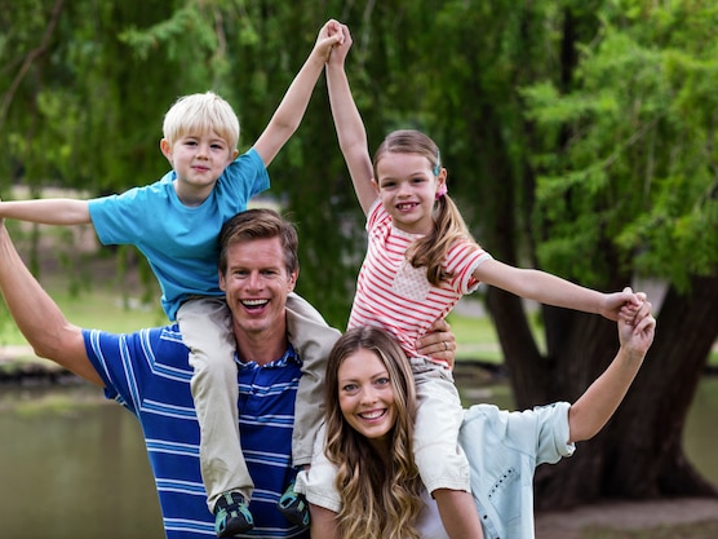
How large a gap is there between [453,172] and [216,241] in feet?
21.8

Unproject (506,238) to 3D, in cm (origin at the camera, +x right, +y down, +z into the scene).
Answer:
(116, -24, 941)

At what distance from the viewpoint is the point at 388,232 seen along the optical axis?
9.78 feet

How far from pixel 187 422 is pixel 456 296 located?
2.33 ft

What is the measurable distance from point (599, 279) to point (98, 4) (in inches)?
150

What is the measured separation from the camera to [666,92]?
644 centimetres

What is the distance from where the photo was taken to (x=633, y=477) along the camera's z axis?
994 cm

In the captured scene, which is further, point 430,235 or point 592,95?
point 592,95

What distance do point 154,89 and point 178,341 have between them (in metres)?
4.87

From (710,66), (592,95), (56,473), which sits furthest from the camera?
(56,473)

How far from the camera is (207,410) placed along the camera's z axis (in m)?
2.70

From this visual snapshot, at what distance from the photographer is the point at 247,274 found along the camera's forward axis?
272 centimetres

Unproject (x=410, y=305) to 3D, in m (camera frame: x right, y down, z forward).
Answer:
(0.12, 0.09, 2.90)

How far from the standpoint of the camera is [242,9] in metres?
7.18

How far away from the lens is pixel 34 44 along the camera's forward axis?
8440 millimetres

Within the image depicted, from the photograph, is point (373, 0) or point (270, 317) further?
point (373, 0)

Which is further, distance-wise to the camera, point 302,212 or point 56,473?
point 56,473

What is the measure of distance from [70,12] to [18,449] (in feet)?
20.0

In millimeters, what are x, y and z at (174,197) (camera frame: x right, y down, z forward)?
(-435, -171, 2840)

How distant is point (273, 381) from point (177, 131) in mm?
632

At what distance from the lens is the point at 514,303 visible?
32.6ft

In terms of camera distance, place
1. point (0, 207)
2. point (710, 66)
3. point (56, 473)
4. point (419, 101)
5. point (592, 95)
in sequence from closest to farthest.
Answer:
point (0, 207), point (710, 66), point (592, 95), point (419, 101), point (56, 473)

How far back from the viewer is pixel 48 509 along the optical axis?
34.0ft
